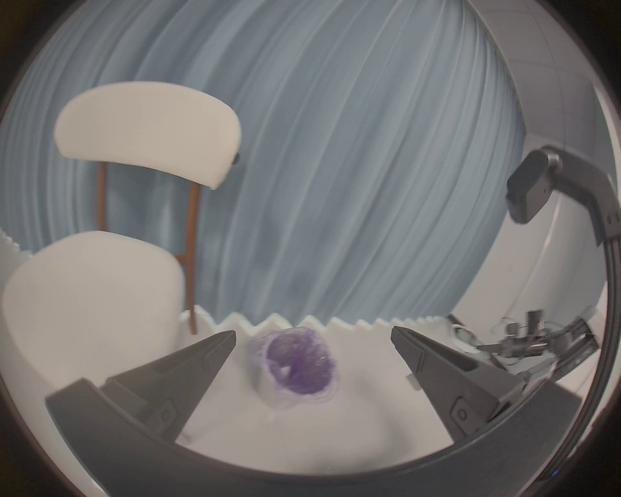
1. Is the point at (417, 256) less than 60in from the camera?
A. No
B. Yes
B
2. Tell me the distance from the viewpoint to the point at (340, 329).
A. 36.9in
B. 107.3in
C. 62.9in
A
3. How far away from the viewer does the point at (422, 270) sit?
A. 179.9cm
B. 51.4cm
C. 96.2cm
C
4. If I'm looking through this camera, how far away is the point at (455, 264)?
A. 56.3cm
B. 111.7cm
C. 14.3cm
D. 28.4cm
B
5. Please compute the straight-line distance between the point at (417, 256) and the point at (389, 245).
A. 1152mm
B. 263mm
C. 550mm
B
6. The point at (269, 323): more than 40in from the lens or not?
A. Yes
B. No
B
